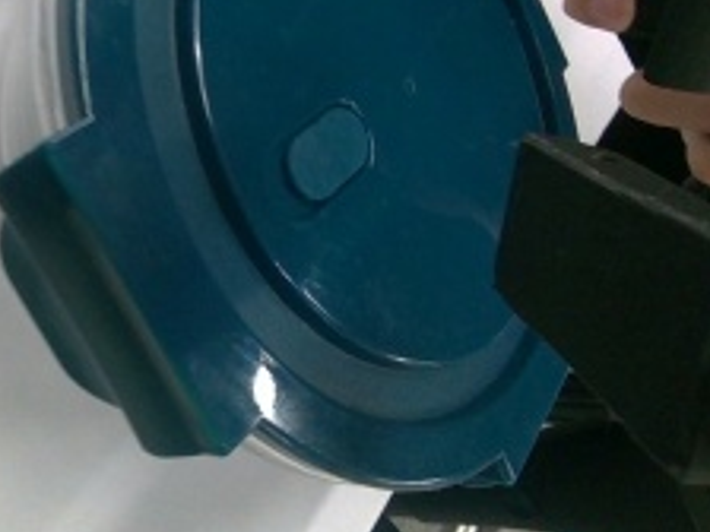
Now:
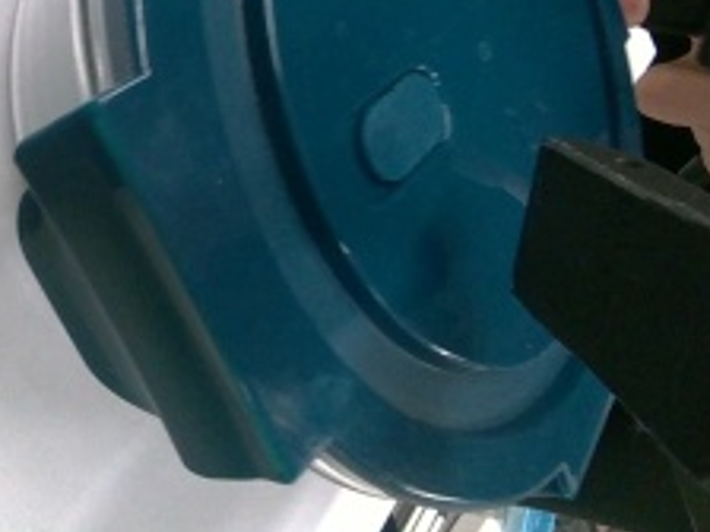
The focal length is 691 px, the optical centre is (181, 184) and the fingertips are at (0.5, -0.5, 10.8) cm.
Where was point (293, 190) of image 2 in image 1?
[226, 210]
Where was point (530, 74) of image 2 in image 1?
[462, 106]
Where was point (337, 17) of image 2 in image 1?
[263, 64]
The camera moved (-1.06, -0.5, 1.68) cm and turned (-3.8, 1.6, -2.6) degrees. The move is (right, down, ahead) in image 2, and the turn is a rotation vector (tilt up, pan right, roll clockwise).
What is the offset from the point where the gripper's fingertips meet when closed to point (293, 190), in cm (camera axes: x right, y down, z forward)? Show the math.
Same point in image 1: (226, 210)
Lens distortion: small
With the camera's turn undone = (226, 210) rotated by (3.8, -1.6, 2.6) degrees = (206, 166)
Disparity in x = 206 − 293 = -87 px
Pixels from centre = 206 − 181 = 25 px
Depth = (focal length × move right − pixels from centre × move ahead) / disparity = (691 × (-1.06) − 25 × 1.68) / (-87) = (-732.46 − 42) / (-87) = -774.46 / (-87) = 8.9 cm
Right of the camera = (x − centre x) × depth / focal length = (293 − 181) × 8.9 / 691 = 1.4 cm
Down from the camera = (y − centre y) × depth / focal length = (190 − 184) × 8.9 / 691 = 0.1 cm
From the fingertips = (right, down, depth) − fingertips = (1.4, 0.1, 8.9) − (0.5, -0.5, 10.8) = (0.9, 0.6, -1.9) cm
Would the fingertips close on that exact spot? yes
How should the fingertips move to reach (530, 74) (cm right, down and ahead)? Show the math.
Same point in image 1: (462, 106)
Lens distortion: small
With the camera's turn undone = (462, 106) rotated by (3.8, -1.6, 2.6) degrees = (446, 73)
Disparity in x = 446 − 530 = -84 px
Pixels from centre = 446 − 181 = 265 px
Depth = (focal length × move right − pixels from centre × move ahead) / disparity = (691 × (-1.06) − 265 × 1.68) / (-84) = (-732.46 − 445.2) / (-84) = -1177.66 / (-84) = 14.0 cm
Right of the camera = (x − centre x) × depth / focal length = (530 − 181) × 14.0 / 691 = 7.1 cm
Down from the camera = (y − centre y) × depth / focal length = (74 − 184) × 14.0 / 691 = -2.2 cm
From the fingertips = (right, down, depth) − fingertips = (7.1, -2.2, 14.0) − (0.5, -0.5, 10.8) = (6.6, -1.7, 3.2) cm
Would the fingertips close on that exact spot? no
